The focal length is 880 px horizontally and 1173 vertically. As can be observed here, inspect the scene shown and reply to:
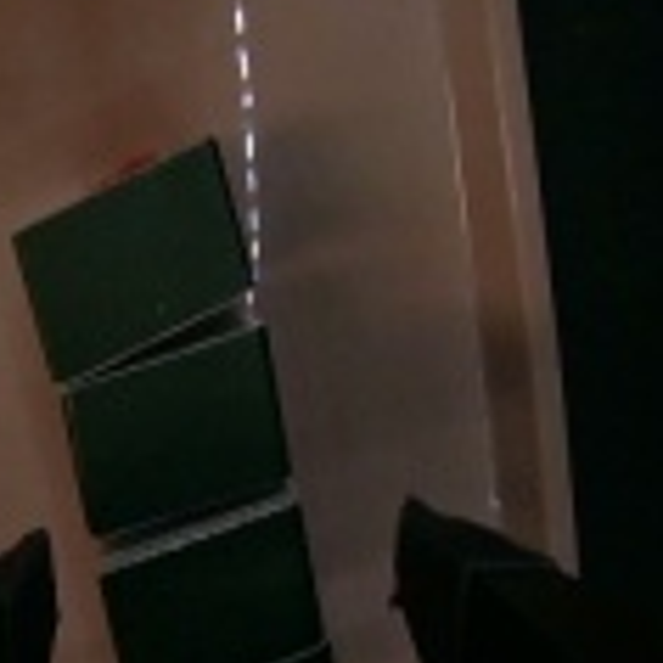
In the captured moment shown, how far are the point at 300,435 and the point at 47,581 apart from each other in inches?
3.23

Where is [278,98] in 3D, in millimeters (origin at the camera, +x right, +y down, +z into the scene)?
(-12, -39, 202)

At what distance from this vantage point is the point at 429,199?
211 millimetres

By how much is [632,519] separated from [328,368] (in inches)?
3.27

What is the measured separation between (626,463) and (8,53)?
16.3cm

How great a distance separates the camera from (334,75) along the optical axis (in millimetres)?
205

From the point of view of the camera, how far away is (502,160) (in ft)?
0.680

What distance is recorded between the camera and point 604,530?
22.7 cm

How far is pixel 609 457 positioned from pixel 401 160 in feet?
0.249

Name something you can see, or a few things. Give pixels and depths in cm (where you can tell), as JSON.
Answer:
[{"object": "sushi roll", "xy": [193, 519]}, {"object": "pink tray", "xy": [362, 81], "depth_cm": 20.6}]

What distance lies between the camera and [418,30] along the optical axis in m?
0.209

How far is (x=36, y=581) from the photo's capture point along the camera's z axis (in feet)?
0.408

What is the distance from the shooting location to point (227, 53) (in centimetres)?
19.8

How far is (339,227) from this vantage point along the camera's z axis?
8.12 inches

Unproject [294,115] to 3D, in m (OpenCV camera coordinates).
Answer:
(-0.009, -0.036, 0.203)
